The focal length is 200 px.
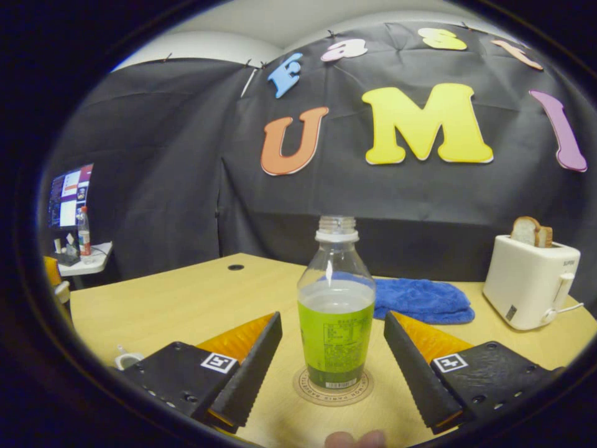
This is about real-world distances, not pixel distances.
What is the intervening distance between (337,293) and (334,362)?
78 millimetres

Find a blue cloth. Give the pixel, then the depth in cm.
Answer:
(423, 300), 31.8 cm

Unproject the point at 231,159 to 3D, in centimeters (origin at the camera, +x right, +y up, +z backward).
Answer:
(-38.0, 39.5, -100.4)

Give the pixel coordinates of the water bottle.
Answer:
(336, 311)

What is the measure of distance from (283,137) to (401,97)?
503mm

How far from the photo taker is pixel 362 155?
1.792 feet

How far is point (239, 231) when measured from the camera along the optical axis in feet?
3.097

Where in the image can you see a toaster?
[529,280]

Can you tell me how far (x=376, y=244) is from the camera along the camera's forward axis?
1.710 feet

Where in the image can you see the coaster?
[335, 398]

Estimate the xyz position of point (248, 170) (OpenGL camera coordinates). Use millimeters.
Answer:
(-246, 288, -902)

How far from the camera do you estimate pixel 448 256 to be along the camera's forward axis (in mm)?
393

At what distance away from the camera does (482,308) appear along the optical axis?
248 millimetres

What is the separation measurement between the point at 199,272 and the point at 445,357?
733mm

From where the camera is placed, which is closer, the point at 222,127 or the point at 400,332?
the point at 400,332

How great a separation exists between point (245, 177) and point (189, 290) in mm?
625

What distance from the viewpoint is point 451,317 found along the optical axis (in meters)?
0.246

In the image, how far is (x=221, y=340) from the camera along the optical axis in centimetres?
9.5

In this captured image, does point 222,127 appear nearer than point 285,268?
No

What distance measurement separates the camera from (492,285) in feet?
0.834

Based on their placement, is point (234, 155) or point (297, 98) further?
point (234, 155)
